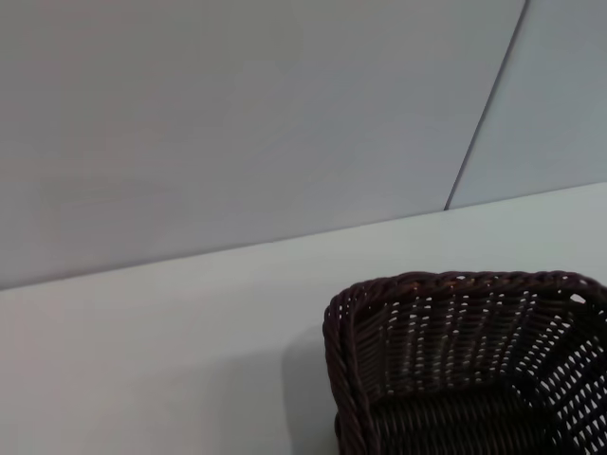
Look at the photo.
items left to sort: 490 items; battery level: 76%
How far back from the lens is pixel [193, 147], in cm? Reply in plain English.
Pixel [193, 147] lies at roughly 40.3 centimetres from the camera.

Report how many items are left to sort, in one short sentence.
There are 490 items left to sort.

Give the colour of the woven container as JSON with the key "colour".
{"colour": "dark brown"}

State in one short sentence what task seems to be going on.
The camera seems to be approaching a woven basket, perhaps to pick something from it or put something in it.

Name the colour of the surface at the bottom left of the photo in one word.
White

